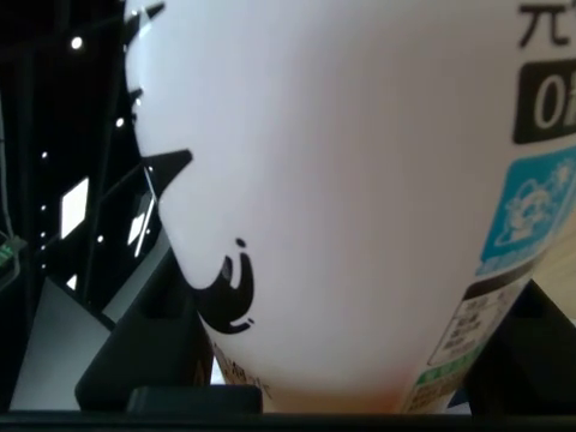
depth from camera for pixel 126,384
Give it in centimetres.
Around 6.7 centimetres.
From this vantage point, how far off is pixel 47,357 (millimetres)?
Around 622 millimetres.
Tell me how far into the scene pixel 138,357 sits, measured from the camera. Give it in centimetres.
Around 7.1 centimetres.
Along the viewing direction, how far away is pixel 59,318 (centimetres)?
Around 57.2 centimetres.
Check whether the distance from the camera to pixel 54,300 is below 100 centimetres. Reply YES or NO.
YES.
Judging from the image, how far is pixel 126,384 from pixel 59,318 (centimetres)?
Around 59.7 centimetres.
